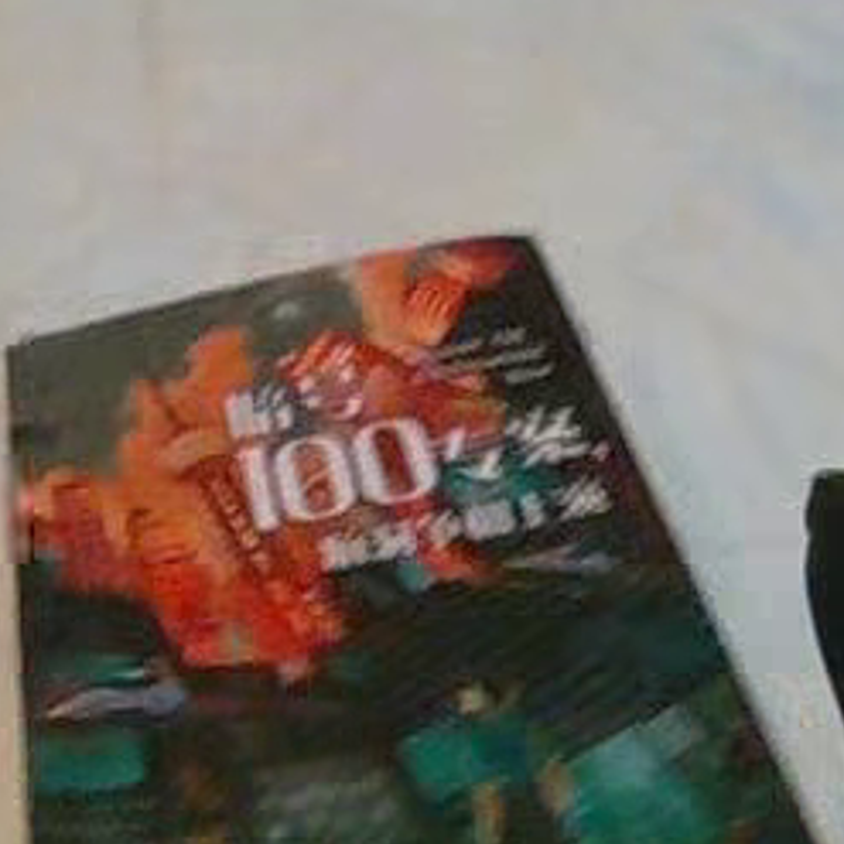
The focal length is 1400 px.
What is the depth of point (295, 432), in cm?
33.5
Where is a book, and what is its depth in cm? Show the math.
Pixel: (425, 835)
Endpoints: (30, 760), (715, 633)
Size in the image = √((715 − 30)² + (760 − 633)²) = 697 px
Physical size ≈ 14.2 cm
Depth = focal length × physical size / size in the image = 1400 × 14.2 / 697 = 28.5 cm
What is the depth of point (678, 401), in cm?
34.9
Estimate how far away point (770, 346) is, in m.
0.358
